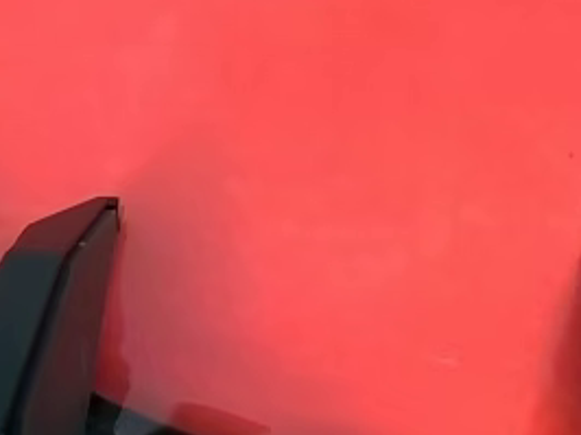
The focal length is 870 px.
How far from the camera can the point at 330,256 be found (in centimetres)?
13.4

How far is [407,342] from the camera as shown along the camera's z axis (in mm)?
131

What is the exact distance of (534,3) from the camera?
155 mm

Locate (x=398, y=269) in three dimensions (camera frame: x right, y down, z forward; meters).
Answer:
(0.017, 0.008, 0.134)

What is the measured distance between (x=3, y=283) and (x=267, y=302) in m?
0.044

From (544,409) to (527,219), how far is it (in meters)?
0.030

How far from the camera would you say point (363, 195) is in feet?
0.454

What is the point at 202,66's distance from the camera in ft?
0.475

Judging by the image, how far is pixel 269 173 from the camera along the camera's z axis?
5.44 inches

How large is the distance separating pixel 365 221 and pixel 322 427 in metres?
0.033

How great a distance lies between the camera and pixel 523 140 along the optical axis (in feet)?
0.474

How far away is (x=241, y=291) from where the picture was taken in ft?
0.429

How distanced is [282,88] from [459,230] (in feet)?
0.123

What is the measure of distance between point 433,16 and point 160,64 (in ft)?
0.160

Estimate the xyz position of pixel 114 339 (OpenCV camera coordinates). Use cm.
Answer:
(-2.6, 1.8, 12.6)

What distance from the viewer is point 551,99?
0.486 feet

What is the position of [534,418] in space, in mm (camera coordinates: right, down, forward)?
(36, 30, 128)

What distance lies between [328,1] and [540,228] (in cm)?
5.4
